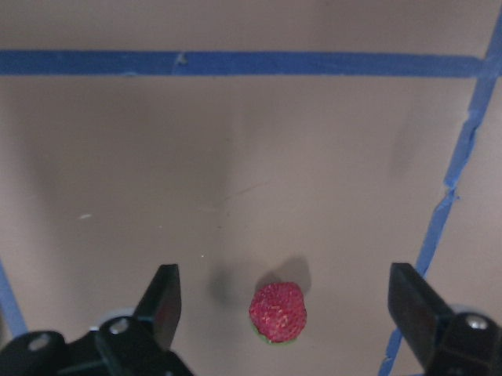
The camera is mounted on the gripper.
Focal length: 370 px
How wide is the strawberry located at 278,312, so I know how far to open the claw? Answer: Around 2.9 centimeters.
